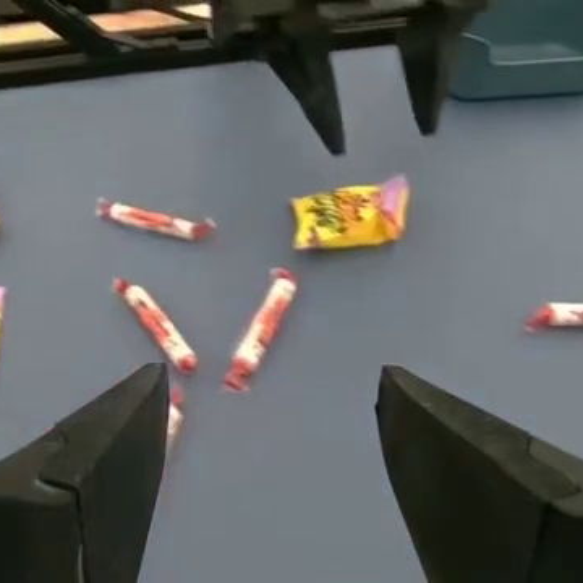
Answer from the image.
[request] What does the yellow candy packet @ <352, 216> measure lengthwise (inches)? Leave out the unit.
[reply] 2.9
